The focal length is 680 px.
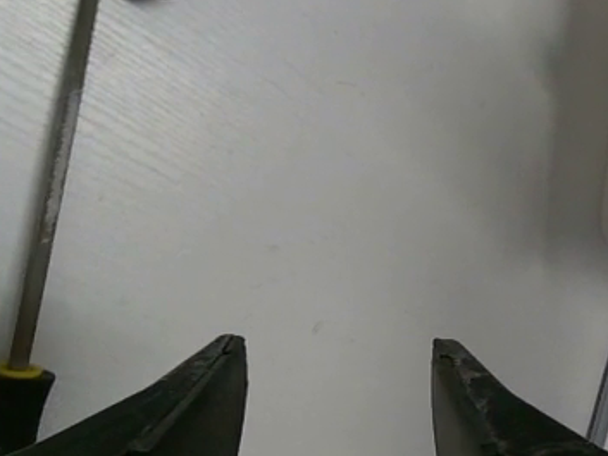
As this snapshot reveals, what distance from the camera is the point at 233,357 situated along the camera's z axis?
0.14m

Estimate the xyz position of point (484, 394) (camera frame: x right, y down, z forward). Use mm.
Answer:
(28, 26, 102)

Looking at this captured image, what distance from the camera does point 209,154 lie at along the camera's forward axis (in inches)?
11.26

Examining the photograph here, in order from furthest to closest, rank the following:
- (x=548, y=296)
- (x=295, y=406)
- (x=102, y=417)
1. (x=548, y=296)
2. (x=295, y=406)
3. (x=102, y=417)

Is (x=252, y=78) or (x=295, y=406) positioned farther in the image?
(x=295, y=406)

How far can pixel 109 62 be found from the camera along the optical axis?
10.19 inches

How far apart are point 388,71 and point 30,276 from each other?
0.607 ft

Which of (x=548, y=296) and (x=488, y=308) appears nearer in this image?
(x=488, y=308)

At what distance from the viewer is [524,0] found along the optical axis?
1.221 feet

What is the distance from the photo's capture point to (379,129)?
0.33m

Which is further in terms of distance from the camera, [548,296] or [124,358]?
[548,296]

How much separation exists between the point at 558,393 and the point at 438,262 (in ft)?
0.55

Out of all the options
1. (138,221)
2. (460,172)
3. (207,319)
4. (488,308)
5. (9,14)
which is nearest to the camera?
(9,14)

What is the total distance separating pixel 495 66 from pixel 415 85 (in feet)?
0.19

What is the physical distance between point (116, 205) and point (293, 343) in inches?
4.28

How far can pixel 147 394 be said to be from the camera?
106mm

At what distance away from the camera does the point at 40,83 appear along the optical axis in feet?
0.81

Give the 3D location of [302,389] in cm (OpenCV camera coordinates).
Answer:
(-0.1, 8.0, 33.2)

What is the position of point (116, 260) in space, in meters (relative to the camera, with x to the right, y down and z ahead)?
(-0.073, 0.013, 0.272)

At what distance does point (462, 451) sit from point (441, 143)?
27.0 centimetres

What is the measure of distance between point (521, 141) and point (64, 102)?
25.3cm

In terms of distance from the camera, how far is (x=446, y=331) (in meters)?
0.38

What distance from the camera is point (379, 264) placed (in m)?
0.35
